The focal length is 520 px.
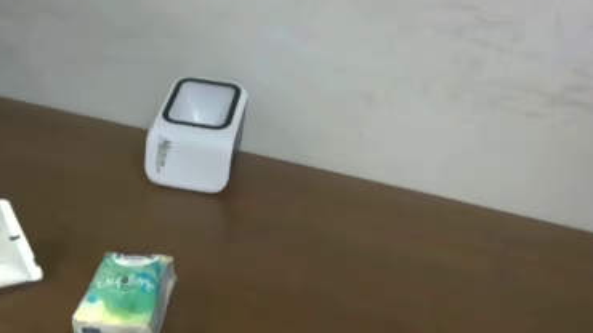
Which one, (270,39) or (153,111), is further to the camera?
(153,111)

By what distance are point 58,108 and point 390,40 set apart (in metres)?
0.459

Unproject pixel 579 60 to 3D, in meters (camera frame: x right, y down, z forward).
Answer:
(0.280, -0.105, 0.551)

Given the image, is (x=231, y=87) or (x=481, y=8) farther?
(x=231, y=87)

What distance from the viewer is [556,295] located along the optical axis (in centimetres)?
47.0

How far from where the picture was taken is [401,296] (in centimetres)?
43.0

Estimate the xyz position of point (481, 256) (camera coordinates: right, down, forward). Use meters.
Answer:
(0.178, 0.088, 0.512)

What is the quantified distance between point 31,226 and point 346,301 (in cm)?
28.2

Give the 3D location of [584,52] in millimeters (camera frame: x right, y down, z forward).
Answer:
(283, -112, 548)

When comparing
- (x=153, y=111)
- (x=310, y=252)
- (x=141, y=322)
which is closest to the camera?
(x=141, y=322)

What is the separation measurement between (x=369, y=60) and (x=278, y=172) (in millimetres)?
164

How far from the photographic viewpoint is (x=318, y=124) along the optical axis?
0.637 meters

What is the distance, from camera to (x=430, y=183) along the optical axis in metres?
0.630

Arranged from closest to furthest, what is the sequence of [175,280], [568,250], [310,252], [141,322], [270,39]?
1. [141,322]
2. [175,280]
3. [310,252]
4. [568,250]
5. [270,39]

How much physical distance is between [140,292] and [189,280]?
0.076m

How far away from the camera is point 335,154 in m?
0.645

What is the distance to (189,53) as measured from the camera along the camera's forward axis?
645 mm

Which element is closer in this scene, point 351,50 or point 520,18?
point 520,18

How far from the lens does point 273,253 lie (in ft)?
1.514

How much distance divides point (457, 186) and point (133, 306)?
425mm

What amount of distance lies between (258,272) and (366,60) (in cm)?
28.8

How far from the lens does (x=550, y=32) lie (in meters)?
0.550

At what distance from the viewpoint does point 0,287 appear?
360 mm
